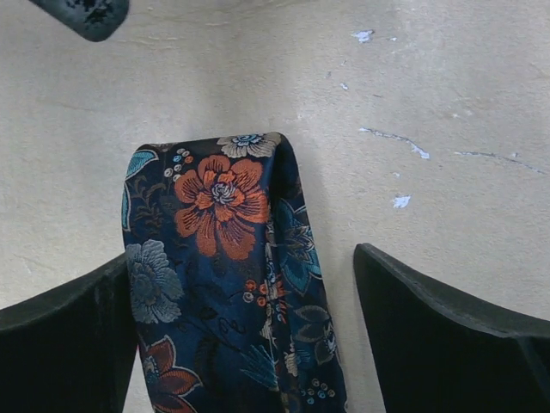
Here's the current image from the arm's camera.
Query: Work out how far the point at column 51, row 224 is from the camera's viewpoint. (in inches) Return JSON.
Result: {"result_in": 6.3}
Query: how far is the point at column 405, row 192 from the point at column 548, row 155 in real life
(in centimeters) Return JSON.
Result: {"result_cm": 5.8}
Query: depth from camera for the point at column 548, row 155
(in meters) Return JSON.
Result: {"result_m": 0.154}
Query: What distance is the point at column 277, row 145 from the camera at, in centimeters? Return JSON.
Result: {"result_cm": 11.4}
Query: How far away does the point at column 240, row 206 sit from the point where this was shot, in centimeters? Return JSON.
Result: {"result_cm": 10.3}
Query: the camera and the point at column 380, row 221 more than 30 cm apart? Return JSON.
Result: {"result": false}
